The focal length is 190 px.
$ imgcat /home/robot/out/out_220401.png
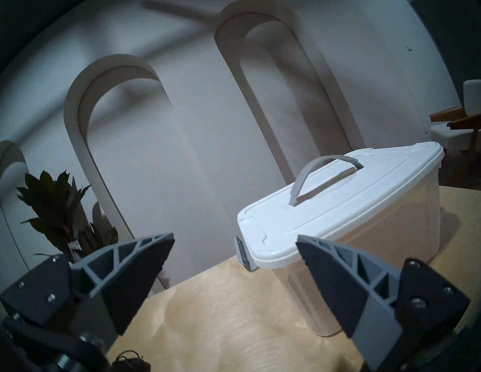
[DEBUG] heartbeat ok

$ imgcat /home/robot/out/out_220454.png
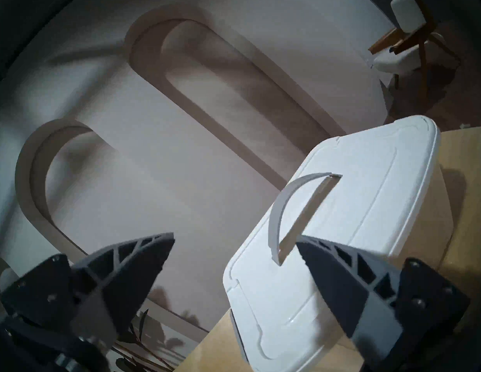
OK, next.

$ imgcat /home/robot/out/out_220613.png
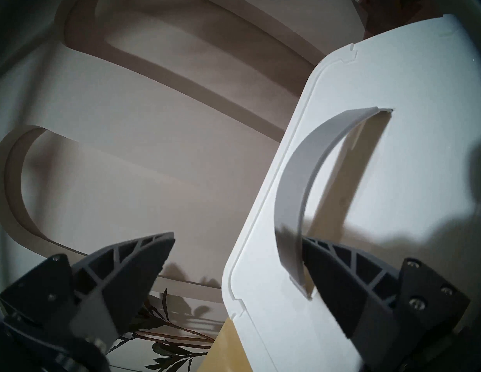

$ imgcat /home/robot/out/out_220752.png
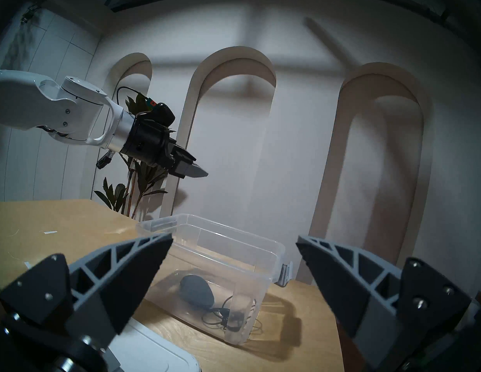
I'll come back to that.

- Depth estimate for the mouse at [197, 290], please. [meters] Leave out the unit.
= 0.3
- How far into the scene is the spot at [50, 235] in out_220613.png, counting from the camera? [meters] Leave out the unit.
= 1.1
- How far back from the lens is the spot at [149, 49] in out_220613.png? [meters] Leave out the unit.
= 1.1
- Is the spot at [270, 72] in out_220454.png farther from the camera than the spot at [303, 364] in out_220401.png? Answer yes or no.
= Yes.
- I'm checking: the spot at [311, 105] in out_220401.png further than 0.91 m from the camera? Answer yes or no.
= Yes.
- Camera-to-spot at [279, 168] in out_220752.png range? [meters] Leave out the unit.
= 1.4
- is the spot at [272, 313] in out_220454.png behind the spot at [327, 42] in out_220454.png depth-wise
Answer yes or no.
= No.
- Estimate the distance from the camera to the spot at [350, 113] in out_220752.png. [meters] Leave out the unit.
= 1.5
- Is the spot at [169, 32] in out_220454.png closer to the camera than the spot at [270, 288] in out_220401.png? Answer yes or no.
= No.
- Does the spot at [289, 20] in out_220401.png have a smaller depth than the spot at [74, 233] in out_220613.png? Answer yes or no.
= No.
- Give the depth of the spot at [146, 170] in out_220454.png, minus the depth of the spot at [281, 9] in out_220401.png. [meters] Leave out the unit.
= -0.2
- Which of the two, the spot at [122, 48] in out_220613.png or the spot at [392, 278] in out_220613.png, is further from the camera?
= spot at [122, 48] in out_220613.png
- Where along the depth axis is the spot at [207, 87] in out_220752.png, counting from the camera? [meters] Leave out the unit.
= 1.8
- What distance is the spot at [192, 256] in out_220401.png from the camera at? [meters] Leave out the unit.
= 1.5
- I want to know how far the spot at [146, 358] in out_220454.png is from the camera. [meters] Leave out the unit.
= 1.1
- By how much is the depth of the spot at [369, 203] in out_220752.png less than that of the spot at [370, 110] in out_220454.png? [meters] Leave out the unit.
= 0.2
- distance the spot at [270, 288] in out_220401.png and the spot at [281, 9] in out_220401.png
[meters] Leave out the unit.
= 2.1
